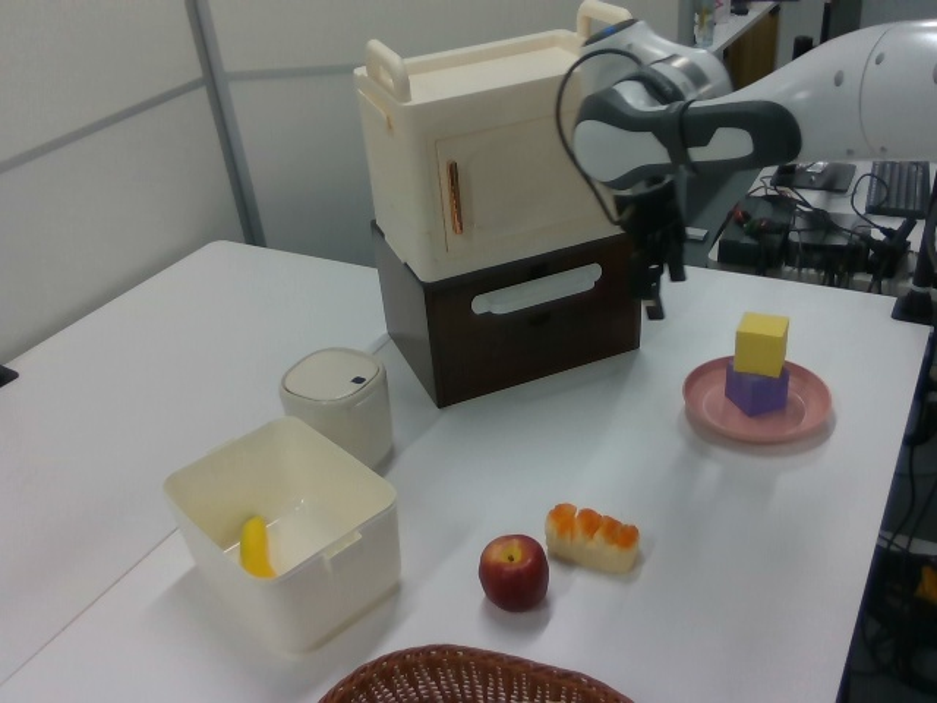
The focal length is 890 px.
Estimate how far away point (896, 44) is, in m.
0.679
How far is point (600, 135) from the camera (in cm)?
87.5
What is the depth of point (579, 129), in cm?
89.6
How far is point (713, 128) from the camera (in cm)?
78.4
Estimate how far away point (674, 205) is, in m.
1.056
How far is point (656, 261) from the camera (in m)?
1.089
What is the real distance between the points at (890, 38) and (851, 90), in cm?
4.5
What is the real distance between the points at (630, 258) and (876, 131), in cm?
38.4
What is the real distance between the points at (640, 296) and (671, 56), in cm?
28.3
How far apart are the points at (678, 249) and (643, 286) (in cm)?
9.0
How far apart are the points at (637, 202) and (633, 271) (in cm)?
8.1
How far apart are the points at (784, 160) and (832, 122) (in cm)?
5.2
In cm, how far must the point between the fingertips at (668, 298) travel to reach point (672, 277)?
4.4
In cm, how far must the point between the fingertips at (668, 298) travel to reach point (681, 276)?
4.4
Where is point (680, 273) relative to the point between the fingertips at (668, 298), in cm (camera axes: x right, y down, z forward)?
2.0, -3.4, 2.2
